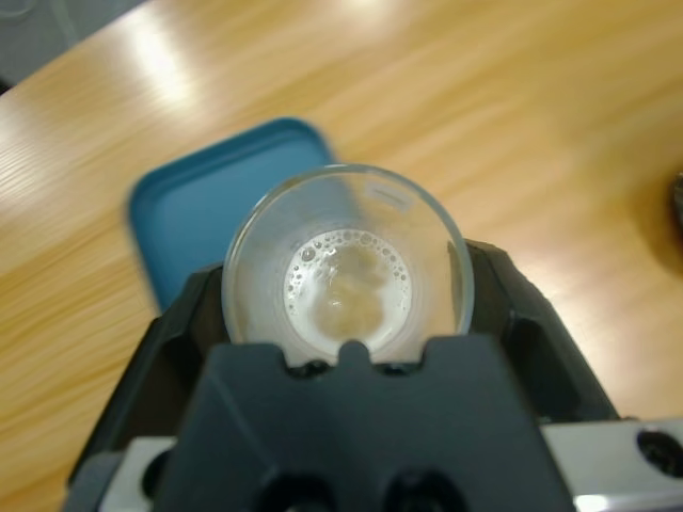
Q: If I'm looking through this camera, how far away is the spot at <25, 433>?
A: 0.256 meters
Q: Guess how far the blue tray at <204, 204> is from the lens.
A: 0.248 meters
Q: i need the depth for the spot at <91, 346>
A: 0.254 meters
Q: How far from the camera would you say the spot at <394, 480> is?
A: 0.040 meters
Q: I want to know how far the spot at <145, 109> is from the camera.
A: 0.256 meters
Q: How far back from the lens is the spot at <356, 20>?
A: 0.244 meters
